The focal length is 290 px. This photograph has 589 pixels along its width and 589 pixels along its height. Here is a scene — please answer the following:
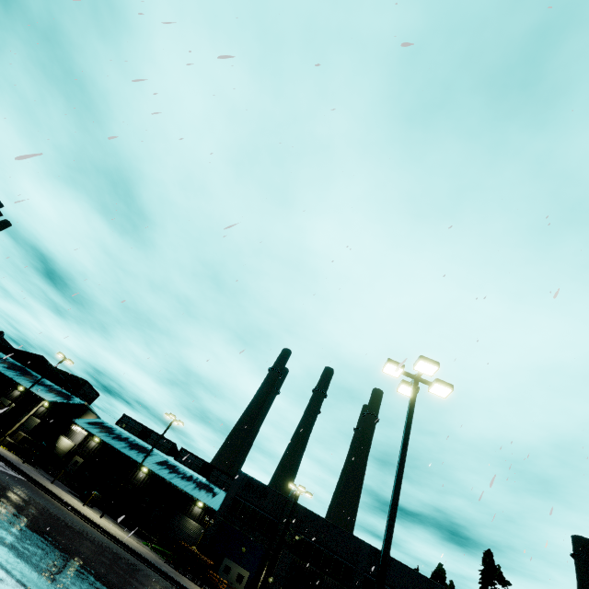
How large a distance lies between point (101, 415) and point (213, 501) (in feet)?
90.3

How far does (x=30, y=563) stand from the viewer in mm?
9742

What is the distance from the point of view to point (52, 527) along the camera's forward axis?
1543 cm

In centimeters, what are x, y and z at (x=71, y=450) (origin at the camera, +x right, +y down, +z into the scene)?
(-3240, 2264, 4275)

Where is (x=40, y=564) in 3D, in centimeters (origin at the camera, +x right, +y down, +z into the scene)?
(-875, 929, 1012)

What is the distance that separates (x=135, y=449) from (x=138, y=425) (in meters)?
8.99

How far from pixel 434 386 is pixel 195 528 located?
1684 inches

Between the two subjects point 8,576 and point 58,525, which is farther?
point 58,525

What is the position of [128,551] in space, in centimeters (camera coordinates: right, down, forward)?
(-1207, 1870, 2141)

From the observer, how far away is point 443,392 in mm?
10836

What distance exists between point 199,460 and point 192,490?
9.85 m

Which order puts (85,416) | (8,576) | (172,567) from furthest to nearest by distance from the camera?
(85,416)
(172,567)
(8,576)

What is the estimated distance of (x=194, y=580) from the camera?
26.4m

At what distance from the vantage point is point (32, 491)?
2088 centimetres

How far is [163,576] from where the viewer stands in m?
20.8

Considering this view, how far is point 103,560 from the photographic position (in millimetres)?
15453

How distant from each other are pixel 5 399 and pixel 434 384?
186 ft

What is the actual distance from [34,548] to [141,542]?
24566 mm

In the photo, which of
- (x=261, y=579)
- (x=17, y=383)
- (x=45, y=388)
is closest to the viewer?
(x=261, y=579)

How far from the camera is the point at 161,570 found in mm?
21172

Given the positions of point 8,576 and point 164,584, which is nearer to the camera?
point 8,576

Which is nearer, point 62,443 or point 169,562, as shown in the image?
point 169,562

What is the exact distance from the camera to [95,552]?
1598 centimetres
